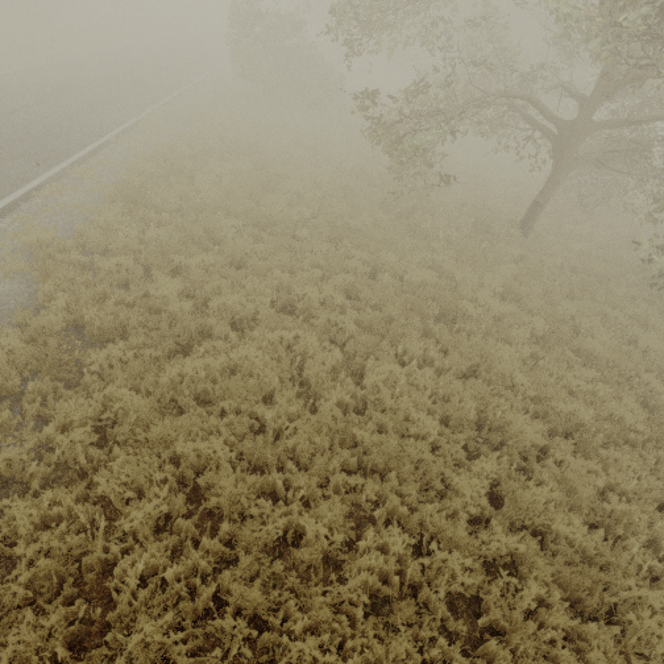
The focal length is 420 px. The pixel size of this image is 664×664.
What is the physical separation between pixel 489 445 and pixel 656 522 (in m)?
2.35

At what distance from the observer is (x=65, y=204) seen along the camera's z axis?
34.2ft

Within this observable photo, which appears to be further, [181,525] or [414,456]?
[414,456]

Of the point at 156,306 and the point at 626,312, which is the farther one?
the point at 626,312

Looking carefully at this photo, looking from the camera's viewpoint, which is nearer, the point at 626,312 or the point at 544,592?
the point at 544,592

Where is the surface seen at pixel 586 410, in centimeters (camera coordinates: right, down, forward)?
(426, 129, 716)

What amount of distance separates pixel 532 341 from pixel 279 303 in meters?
5.51

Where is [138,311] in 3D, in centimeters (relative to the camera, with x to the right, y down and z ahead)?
(-355, -39, 771)

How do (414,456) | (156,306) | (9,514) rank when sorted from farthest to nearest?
(156,306) → (414,456) → (9,514)

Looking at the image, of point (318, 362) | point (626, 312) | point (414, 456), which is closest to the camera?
point (414, 456)

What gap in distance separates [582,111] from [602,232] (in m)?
5.64

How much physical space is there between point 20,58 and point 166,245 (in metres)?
23.3

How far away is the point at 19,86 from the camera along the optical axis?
17.2m

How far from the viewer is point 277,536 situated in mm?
5078

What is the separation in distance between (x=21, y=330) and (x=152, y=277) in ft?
9.05

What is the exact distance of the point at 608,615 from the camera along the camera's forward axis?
17.3ft

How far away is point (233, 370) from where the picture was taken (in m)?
7.27

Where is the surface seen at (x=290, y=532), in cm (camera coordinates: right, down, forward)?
(-49, 234, 508)

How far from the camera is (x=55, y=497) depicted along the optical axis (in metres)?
4.96

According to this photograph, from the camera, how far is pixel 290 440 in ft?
20.0

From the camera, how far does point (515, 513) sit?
6.03 m

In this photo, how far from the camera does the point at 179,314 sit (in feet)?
24.5
